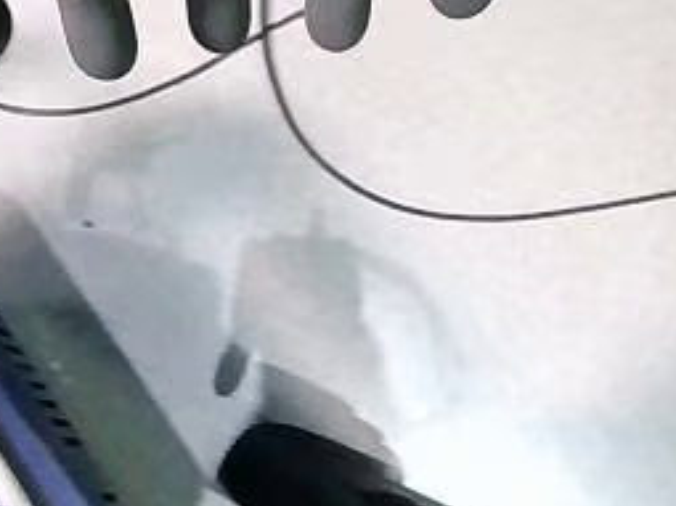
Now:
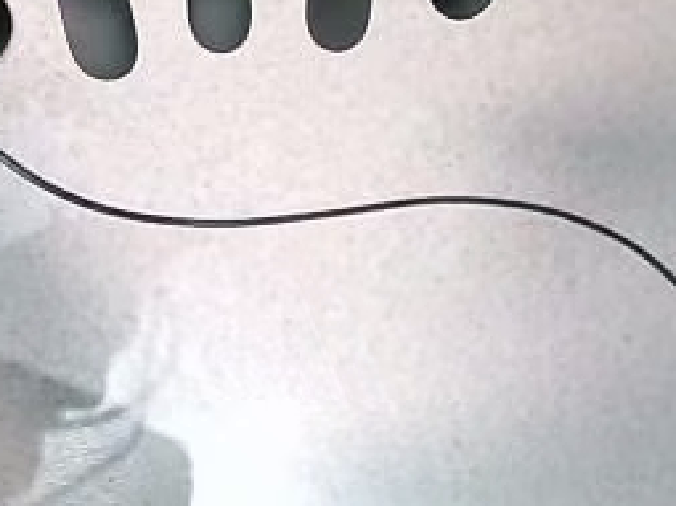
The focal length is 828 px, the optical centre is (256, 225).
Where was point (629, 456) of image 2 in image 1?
out of view
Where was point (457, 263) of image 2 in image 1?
out of view
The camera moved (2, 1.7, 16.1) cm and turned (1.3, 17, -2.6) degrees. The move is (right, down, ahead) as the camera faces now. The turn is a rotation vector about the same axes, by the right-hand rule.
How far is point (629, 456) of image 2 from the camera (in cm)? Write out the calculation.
In image 1: out of view, so can't triangulate
Depth: about 51.5 cm
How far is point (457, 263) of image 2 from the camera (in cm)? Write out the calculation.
In image 1: out of view, so can't triangulate
Depth: about 52.4 cm
